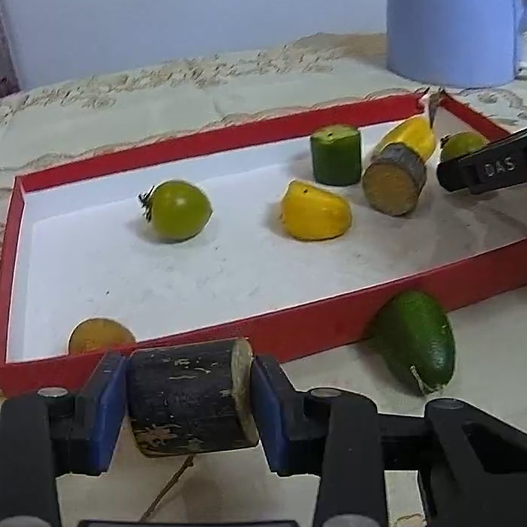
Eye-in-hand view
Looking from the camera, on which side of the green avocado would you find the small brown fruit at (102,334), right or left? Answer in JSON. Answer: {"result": "left"}
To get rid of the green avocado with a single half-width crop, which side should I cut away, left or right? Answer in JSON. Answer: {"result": "right"}
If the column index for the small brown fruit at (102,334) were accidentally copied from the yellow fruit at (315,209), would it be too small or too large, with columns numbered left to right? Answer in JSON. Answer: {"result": "too large"}
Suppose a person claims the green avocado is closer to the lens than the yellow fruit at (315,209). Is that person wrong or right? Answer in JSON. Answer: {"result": "right"}
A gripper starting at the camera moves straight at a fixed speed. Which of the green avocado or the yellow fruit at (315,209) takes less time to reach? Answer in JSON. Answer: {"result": "the green avocado"}
